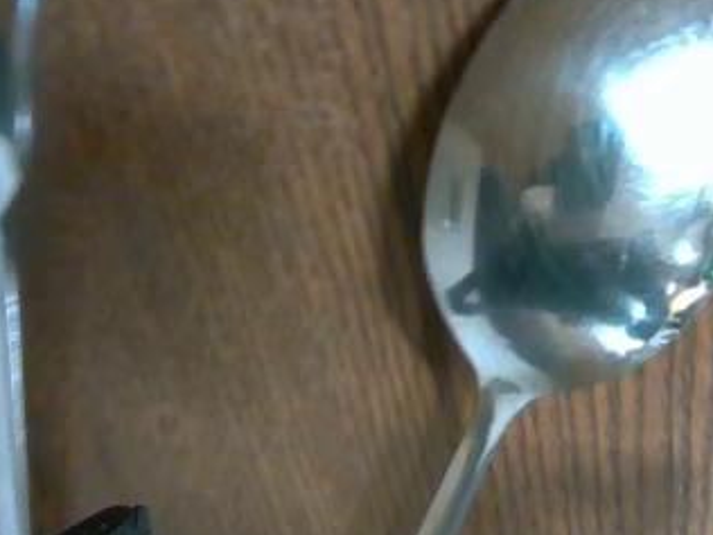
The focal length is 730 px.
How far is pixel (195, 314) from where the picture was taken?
124 millimeters
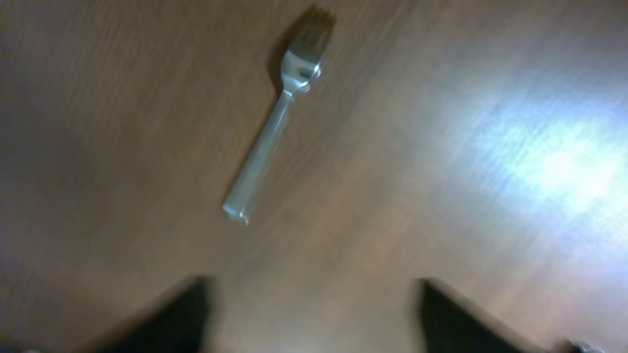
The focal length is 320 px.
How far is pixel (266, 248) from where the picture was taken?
288 millimeters
